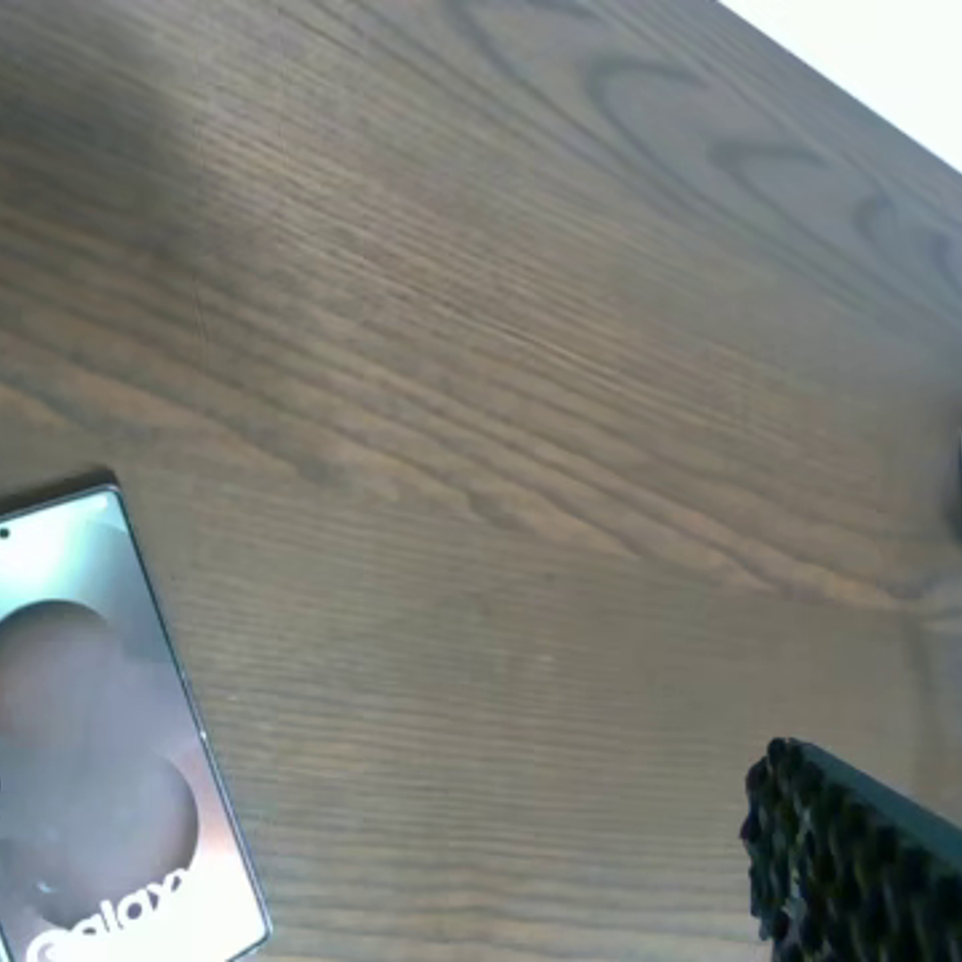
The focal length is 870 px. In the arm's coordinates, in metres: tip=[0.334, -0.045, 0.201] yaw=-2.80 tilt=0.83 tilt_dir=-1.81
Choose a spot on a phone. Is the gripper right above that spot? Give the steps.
Phone: at (38, 664)
Spot straight below the gripper: (23, 706)
Gap right in the picture ≈ 0.003 m
Gap up in the picture ≈ 0.013 m
Picture right, in the arm's axes = (cos(yaw), sin(yaw)) = (cos(-2.80), sin(-2.80)) = (-0.942, -0.335)
Picture up, in the arm's axes = (-sin(yaw), cos(yaw)) = (0.335, -0.942)
Move = gap right × picture right + gap up × picture up = 0.003 × (-0.942, -0.335) + 0.013 × (0.335, -0.942) = (0.002, -0.013) m
Target = tip + move = (0.334, -0.045) + (0.002, -0.013) = (0.336, -0.058) m
Distance to move = √(0.002² + (-0.013)²) = 0.013 m
Lined up (within 0.02 m)? 0.013 < 0.02, so yes
